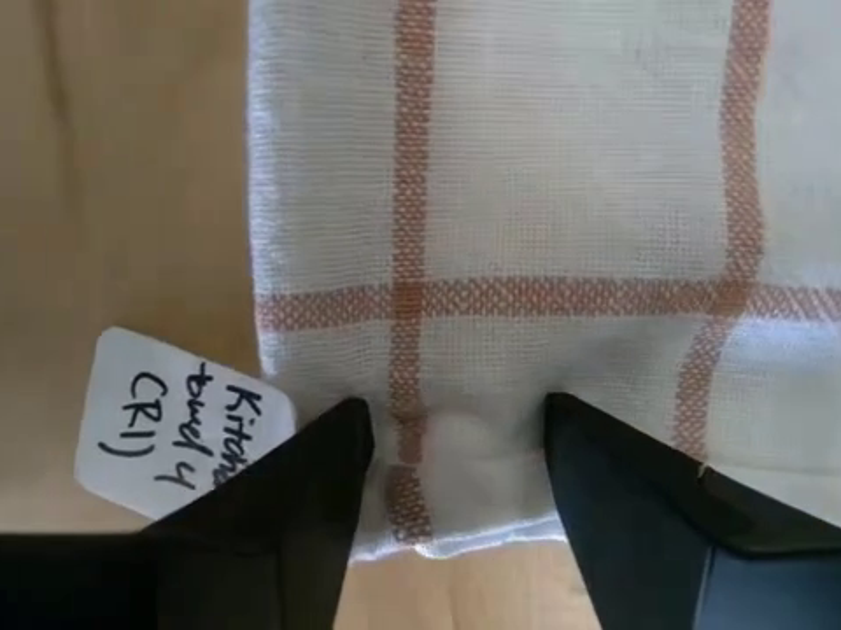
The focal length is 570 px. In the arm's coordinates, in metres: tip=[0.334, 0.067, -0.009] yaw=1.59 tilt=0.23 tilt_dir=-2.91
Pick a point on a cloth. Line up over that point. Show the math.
Cloth: pixel (610, 200)
Spot straight below the gripper: (467, 419)
Gap right in the image ≈ 0.026 m
Gap up in the image ≈ 0.042 m
Image right, in the arm's axes = (cos(yaw), sin(yaw)) = (cos(1.59), sin(1.59)) = (-0.019, 1.000)
Image up, in the arm's axes = (-sin(yaw), cos(yaw)) = (-1.000, -0.019)
Move = gap right · image right + gap up · image up = 0.026 · (-0.019, 1.000) + 0.042 · (-1.000, -0.019) = (-0.042, 0.025) m
Target = tip + move = (0.334, 0.067) + (-0.042, 0.025) = (0.292, 0.092) m
Distance to move = √((-0.042)² + 0.025²) = 0.049 m
Lined up before moving (within 0.02 m)? 0.049 ≥ 0.02, so no
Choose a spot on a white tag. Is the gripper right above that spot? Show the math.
White tag: pixel (186, 419)
Spot straight below the gripper: (467, 419)
Gap right in the image ≈ -0.054 m
Gap up in the image ≈ 0.001 m
Image right, in the arm's axes = (cos(yaw), sin(yaw)) = (cos(1.59), sin(1.59)) = (-0.019, 1.000)
Image up, in the arm's axes = (-sin(yaw), cos(yaw)) = (-1.000, -0.019)
Move = gap right · image right + gap up · image up = -0.054 · (-0.019, 1.000) + 0.001 · (-1.000, -0.019) = (0.000, -0.054) m
Target = tip + move = (0.334, 0.067) + (0.000, -0.054) = (0.334, 0.013) m
Distance to move = √(0.000² + (-0.054)²) = 0.054 m
Lined up (within 0.02 m)? 0.054 ≥ 0.02, so no
